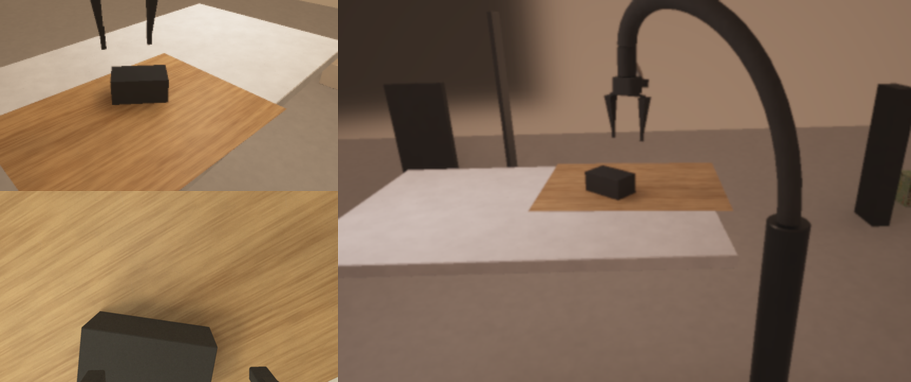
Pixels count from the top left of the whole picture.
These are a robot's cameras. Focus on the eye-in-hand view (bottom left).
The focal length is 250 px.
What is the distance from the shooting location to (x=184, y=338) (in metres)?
0.224

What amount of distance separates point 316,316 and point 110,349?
211 millimetres

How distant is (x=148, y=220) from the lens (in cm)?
25.0

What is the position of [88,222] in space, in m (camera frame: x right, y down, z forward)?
(-0.081, -0.064, 0.252)

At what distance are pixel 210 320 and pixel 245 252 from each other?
0.078 m

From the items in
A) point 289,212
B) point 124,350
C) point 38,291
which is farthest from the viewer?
point 38,291

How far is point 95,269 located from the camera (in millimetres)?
260

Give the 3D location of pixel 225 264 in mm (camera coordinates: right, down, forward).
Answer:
(58, -23, 256)

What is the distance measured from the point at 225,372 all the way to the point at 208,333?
0.204 feet

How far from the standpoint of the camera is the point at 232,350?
27.1cm

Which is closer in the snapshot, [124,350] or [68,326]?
[124,350]

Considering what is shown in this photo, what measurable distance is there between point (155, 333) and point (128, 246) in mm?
93

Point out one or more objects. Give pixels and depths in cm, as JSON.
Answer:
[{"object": "box", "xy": [145, 350], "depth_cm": 21.5}]

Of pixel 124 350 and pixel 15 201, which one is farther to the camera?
pixel 15 201

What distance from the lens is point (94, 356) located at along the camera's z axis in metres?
0.217

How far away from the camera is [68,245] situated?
25.7 centimetres

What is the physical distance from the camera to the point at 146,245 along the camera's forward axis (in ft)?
0.835

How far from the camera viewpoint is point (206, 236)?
0.252 metres
